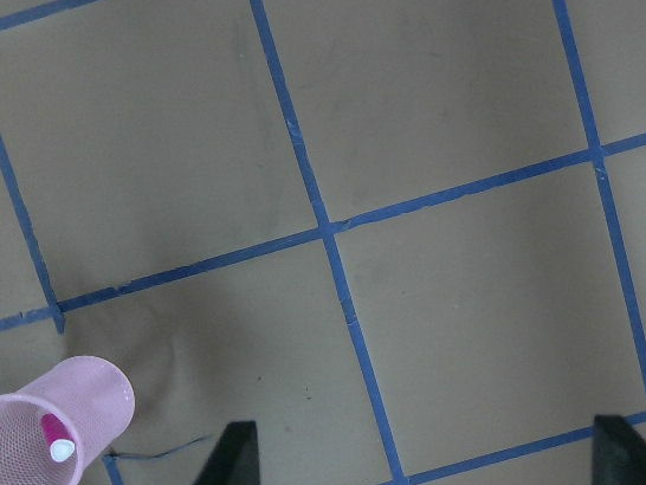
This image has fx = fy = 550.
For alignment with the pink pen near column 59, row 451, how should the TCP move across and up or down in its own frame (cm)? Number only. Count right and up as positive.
[-23.2, -11.4]
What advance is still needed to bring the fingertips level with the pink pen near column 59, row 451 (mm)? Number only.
201
